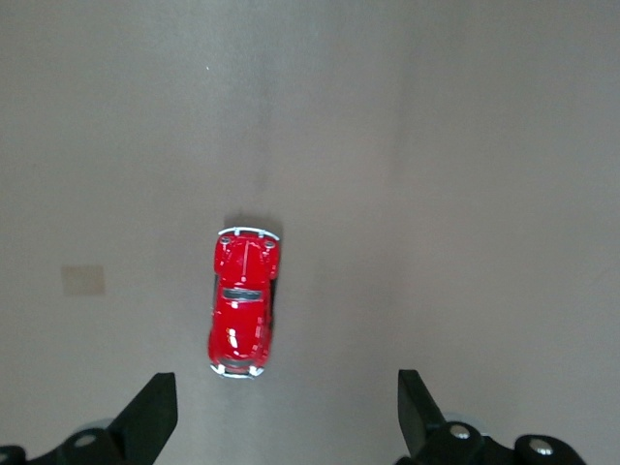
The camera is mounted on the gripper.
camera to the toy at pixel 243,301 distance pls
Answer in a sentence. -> The toy at pixel 243,301 appears at a camera distance of 0.255 m.
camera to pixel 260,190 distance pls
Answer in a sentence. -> Pixel 260,190 appears at a camera distance of 0.275 m.
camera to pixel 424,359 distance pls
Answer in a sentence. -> Pixel 424,359 appears at a camera distance of 0.312 m.
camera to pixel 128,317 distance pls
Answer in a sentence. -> Pixel 128,317 appears at a camera distance of 0.282 m.
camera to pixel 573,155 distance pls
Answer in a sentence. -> Pixel 573,155 appears at a camera distance of 0.293 m.
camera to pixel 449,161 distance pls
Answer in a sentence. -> Pixel 449,161 appears at a camera distance of 0.284 m.
